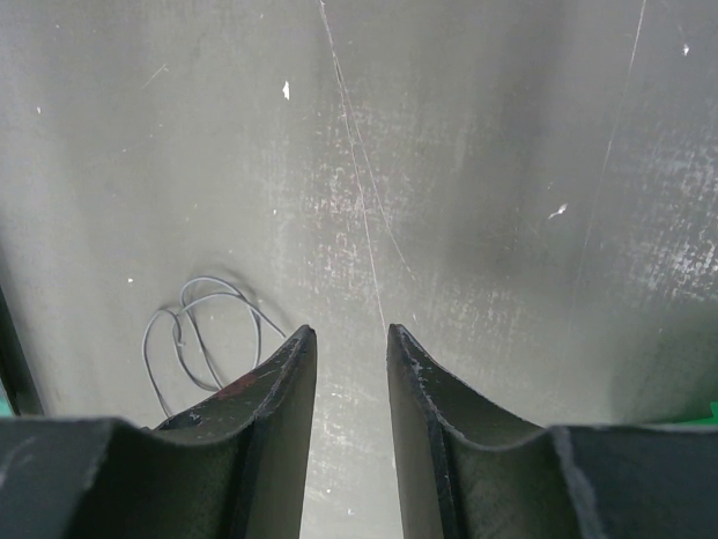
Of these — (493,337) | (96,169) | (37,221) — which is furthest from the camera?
(37,221)

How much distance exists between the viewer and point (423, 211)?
0.570 feet

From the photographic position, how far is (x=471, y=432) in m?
0.067

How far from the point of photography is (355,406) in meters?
0.225

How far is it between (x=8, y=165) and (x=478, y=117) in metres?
0.296

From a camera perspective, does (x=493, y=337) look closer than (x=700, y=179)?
No

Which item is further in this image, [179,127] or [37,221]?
[37,221]

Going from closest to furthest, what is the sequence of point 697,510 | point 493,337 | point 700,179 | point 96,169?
1. point 697,510
2. point 700,179
3. point 493,337
4. point 96,169

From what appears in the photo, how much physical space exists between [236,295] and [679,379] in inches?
7.59

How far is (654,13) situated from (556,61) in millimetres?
26

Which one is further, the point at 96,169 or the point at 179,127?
the point at 96,169

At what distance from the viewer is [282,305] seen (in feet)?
0.733

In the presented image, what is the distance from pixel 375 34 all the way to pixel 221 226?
0.115 m

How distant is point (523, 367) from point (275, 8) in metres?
0.168

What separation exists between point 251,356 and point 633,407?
180 mm

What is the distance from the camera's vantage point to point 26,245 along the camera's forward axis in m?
0.312

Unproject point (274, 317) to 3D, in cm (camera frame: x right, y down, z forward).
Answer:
(-4.2, 2.4, 22.9)

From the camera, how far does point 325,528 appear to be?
0.889 ft

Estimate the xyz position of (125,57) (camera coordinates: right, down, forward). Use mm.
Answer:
(-110, -100, 213)

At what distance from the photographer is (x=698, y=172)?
13.1cm

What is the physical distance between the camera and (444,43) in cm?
15.0

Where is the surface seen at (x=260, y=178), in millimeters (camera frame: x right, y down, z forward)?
(-44, -41, 203)

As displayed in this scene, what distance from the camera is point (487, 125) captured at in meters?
0.153
